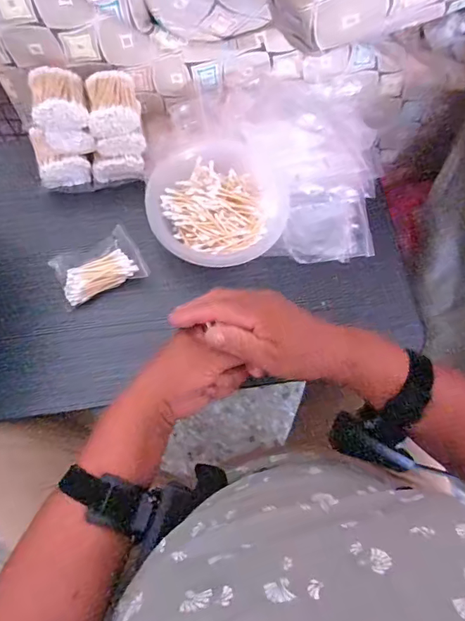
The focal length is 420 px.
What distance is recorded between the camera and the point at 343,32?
368mm

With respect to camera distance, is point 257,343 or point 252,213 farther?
point 252,213

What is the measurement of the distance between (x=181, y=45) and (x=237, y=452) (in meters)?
0.77

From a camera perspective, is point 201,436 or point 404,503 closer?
point 404,503

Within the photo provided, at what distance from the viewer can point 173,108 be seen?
56.6cm

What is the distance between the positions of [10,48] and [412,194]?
62.7 centimetres

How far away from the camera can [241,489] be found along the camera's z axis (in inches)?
13.63

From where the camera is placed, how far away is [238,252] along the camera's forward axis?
514mm

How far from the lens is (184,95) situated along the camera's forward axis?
55.7cm

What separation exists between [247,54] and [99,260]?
314 millimetres

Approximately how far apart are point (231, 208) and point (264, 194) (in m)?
0.05

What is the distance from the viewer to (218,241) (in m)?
0.52

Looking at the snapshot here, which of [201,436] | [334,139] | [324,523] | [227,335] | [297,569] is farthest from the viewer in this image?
[201,436]

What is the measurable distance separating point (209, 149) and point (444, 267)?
0.43 m

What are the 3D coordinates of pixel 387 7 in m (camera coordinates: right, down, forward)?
(0.127, -0.247, 0.347)

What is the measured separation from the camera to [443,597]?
21.2 centimetres

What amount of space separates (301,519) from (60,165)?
0.48 m

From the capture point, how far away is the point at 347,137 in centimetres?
58.5

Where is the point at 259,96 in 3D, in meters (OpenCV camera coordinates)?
(0.036, -0.278, 0.553)

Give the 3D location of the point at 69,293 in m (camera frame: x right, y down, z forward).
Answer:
(-0.194, -0.020, 0.505)

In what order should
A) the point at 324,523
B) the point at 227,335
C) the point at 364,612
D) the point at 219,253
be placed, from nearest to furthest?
1. the point at 364,612
2. the point at 324,523
3. the point at 227,335
4. the point at 219,253

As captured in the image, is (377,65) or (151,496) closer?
(151,496)

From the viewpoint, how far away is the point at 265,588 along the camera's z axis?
9.04 inches
